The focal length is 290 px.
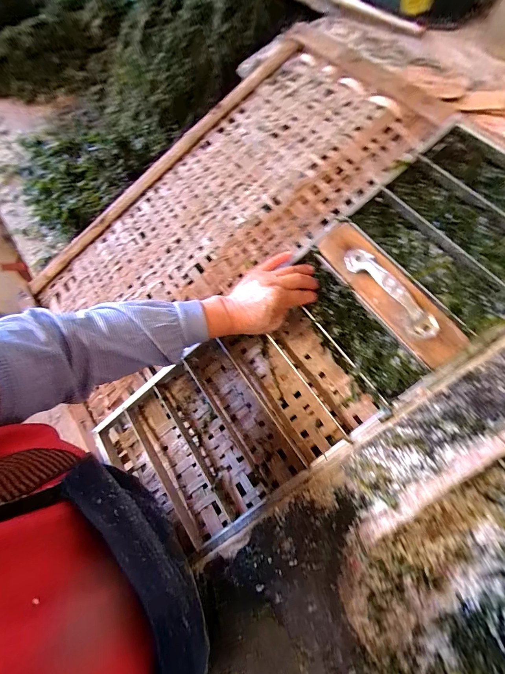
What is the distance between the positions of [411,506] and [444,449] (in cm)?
7.3

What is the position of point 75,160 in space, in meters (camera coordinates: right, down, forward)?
(-0.427, -0.426, 0.698)

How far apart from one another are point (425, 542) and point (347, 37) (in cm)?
86.8

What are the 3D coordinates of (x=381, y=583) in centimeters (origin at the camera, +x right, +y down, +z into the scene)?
(13.3, 25.5, 29.9)

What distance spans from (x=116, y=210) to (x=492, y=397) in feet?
2.246

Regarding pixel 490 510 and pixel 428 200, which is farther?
pixel 428 200

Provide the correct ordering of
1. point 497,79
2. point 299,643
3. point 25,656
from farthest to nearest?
point 497,79
point 299,643
point 25,656

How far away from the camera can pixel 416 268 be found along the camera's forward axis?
383mm

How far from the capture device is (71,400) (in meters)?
0.308

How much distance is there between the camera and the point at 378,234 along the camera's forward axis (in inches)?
16.00

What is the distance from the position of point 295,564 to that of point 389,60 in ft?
2.803

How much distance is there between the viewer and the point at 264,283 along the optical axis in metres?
0.375

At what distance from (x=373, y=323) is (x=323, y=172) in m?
0.258

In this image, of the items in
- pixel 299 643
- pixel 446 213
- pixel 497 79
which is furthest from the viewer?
pixel 497 79

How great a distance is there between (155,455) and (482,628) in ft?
1.400

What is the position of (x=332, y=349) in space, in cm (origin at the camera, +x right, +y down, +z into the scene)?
(11.2, 1.7, 40.3)

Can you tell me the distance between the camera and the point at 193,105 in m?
0.757

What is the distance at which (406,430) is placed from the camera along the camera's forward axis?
33.0 centimetres

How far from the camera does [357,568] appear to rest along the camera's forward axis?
11.94 inches

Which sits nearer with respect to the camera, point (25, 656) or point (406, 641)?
point (25, 656)

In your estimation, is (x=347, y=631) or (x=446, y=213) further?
(x=446, y=213)

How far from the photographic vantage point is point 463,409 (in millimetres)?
321

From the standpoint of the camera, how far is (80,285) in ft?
1.876
